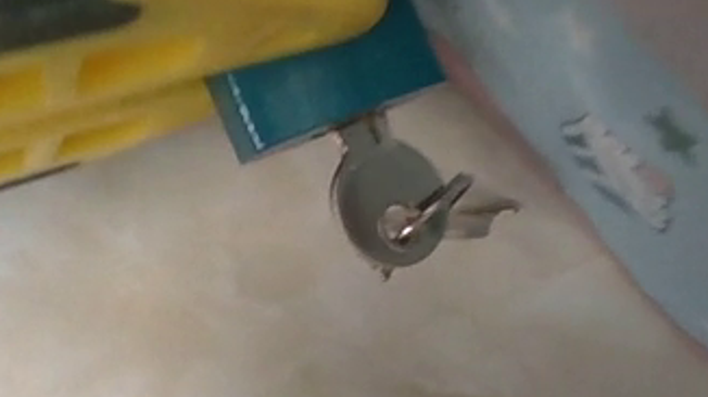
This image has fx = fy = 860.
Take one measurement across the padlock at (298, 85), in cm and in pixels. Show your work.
Physical size ≈ 2.4 cm
Endpoints: (224, 123), (422, 24)
Apparent size = √((422 − 224)² + (123 − 24)²) = 221 px
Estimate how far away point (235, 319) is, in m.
0.130
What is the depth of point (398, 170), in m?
0.091
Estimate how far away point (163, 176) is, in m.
0.135
